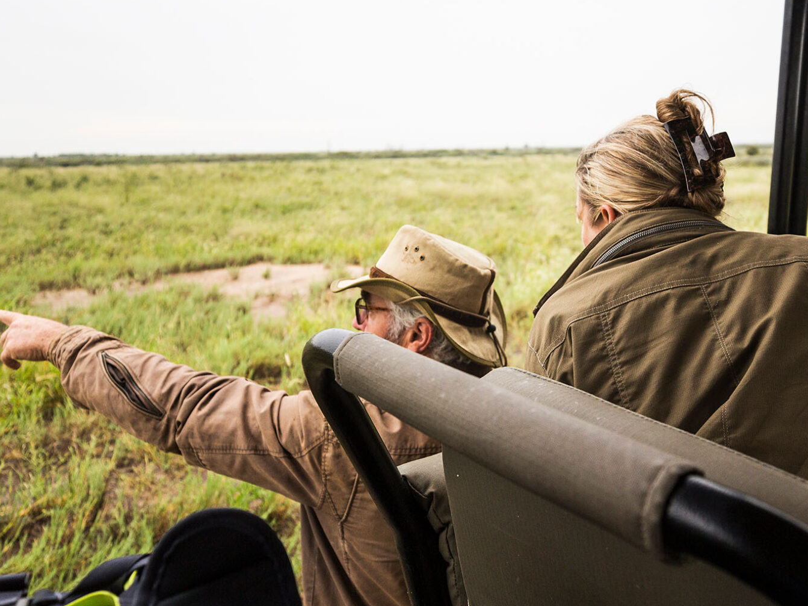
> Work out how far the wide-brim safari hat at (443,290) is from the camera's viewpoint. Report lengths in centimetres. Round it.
Depth: 146 centimetres.
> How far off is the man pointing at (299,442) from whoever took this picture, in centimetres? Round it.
Estimated at 117 centimetres.
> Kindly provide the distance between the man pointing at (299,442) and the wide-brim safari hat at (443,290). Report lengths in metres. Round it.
It's about 0.40 metres.
